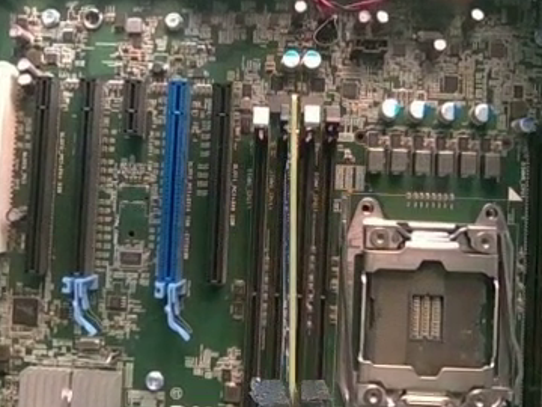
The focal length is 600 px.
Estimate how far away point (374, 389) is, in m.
0.263
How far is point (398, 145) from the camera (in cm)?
27.3
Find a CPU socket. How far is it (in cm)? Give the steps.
Location: (426, 317)
Edge pixels: (340, 312), (516, 321)
Size in pixels = sqrt((516 - 340)^2 + (321 - 312)^2) = 176 px
True size: about 7.8 cm
Depth = focal length * true size / size in pixels = 600 * 7.8 / 176 = 26.6 cm
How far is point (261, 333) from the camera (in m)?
0.268
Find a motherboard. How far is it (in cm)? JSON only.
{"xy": [213, 196], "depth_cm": 27.1}
